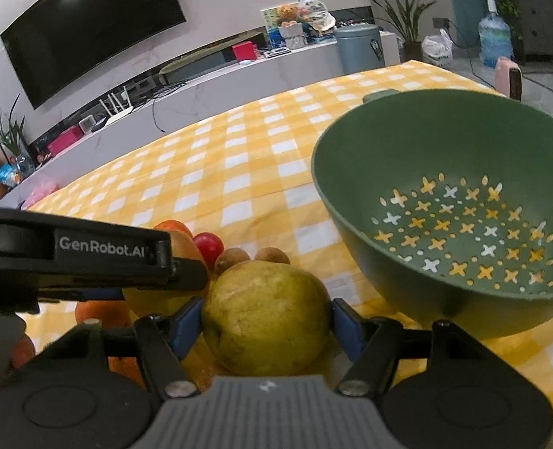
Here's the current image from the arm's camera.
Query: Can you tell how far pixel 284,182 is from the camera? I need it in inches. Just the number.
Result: 11.9
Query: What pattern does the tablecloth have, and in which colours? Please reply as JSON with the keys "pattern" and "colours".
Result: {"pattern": "checked", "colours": ["yellow", "white"]}
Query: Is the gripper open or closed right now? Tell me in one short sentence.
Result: The gripper is partly open, with its jaws on either side of a fruit.
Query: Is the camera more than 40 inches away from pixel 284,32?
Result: yes
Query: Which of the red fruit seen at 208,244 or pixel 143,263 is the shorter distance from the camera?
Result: pixel 143,263
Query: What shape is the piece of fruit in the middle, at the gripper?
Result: Round, slightly flattened
